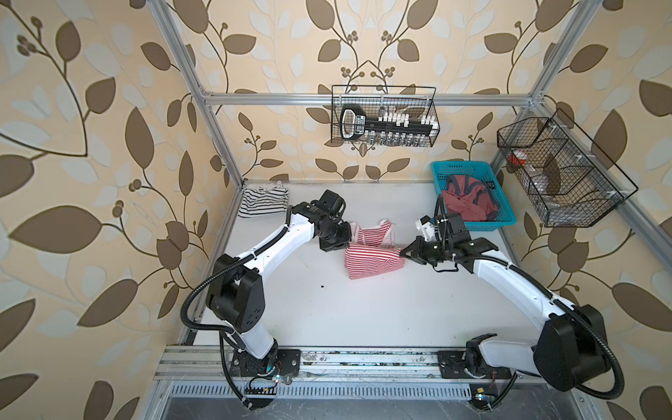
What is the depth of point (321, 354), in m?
0.780
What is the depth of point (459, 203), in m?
1.062
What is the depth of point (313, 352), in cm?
78.5
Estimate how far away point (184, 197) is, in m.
0.875
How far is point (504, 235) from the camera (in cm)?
110.3
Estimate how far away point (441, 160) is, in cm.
116.5
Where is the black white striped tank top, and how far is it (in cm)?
(259, 201), 112.2 cm
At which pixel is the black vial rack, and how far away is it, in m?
(391, 128), 0.849 m
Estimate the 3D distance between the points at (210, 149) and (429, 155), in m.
0.937
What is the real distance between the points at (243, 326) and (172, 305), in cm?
52.7
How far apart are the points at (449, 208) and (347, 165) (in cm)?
48.7
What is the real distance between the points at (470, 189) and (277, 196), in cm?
83.6
